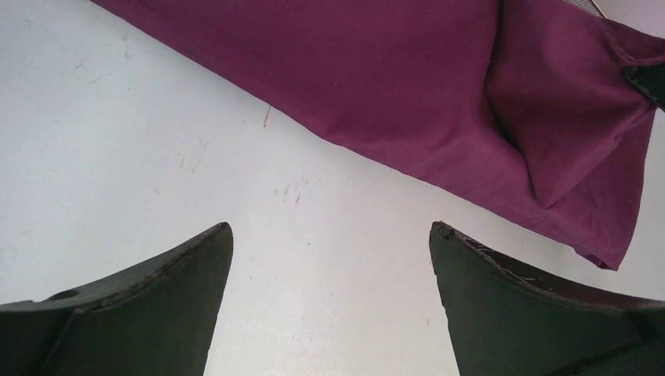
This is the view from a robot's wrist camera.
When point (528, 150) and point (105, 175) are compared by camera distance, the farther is point (528, 150).
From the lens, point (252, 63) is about 0.275 meters away.
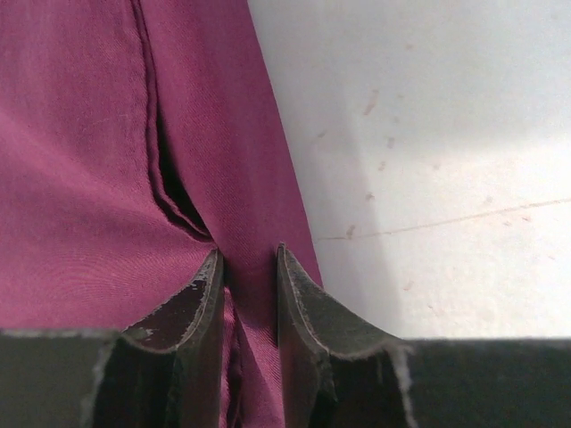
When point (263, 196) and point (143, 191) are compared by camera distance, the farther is point (143, 191).
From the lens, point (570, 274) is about 0.158 meters away.
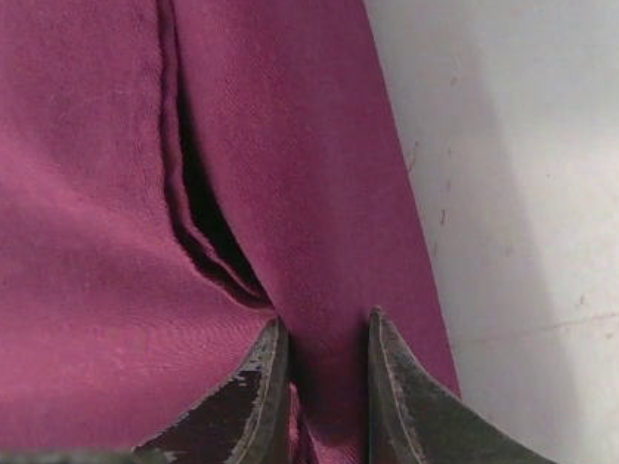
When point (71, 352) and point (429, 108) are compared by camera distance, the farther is point (71, 352).
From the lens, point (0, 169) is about 0.224 meters away.
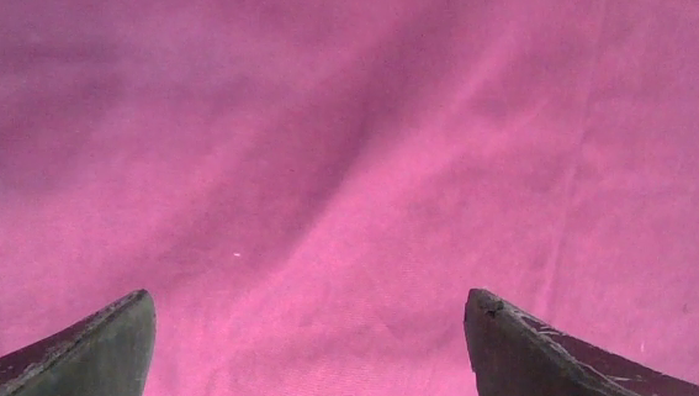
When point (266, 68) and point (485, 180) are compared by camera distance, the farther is point (485, 180).
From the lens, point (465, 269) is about 0.277 meters away.
